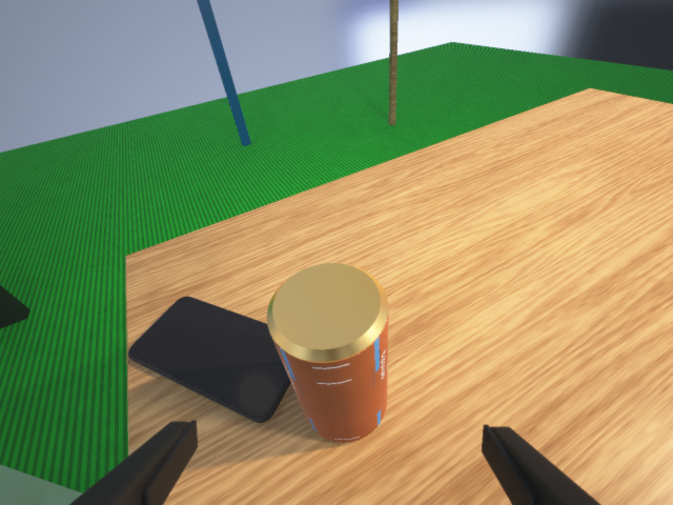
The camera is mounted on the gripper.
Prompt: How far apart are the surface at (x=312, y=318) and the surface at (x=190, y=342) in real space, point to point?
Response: 0.189 m

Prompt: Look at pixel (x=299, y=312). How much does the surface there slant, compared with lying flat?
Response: 0 deg

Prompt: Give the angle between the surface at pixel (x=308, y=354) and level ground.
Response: 44 deg

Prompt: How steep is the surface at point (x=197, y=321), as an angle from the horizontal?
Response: 0 deg

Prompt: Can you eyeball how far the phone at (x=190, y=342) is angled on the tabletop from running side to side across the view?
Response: 24 deg

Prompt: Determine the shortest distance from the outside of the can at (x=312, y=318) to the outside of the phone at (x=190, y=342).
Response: 0.014 m

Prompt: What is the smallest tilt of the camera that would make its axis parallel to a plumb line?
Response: 48 deg

